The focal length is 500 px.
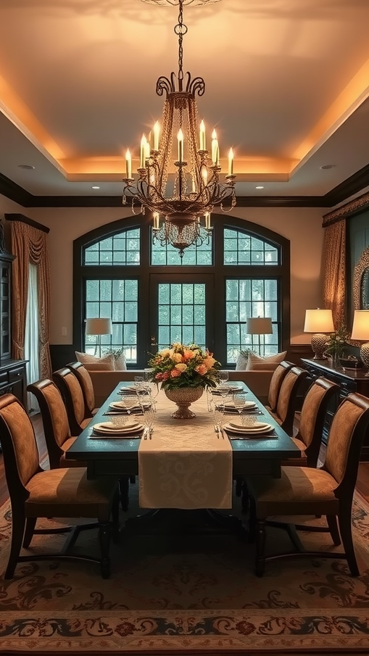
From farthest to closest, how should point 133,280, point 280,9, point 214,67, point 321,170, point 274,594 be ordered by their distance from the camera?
point 133,280 → point 321,170 → point 214,67 → point 280,9 → point 274,594

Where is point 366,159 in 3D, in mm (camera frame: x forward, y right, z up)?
(5132, 1872, 1740)

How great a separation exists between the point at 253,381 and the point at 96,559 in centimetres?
355

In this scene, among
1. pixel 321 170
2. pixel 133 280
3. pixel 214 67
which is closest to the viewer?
pixel 214 67

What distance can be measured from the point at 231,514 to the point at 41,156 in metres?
3.84

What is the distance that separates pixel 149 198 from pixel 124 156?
3331 mm

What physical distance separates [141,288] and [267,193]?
2219 millimetres

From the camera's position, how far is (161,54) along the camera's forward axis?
3.51 m

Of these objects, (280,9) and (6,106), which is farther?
(6,106)

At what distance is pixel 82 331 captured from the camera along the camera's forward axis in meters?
7.19

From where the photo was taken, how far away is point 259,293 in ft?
24.1

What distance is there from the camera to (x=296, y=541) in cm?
290

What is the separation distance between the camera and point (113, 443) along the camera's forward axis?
2.56m

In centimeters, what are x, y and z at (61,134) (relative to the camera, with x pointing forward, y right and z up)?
(514, -129, 202)

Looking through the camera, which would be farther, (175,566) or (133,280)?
(133,280)

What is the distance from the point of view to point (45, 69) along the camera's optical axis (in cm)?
363

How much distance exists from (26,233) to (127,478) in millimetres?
3802

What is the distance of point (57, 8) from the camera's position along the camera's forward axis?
9.46 feet

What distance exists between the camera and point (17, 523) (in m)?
2.59

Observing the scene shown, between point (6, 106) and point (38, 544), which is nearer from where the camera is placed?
point (38, 544)

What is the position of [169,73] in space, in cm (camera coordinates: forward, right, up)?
(383, -12, 198)

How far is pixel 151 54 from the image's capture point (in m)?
3.50

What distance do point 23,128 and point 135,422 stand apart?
2.91 meters
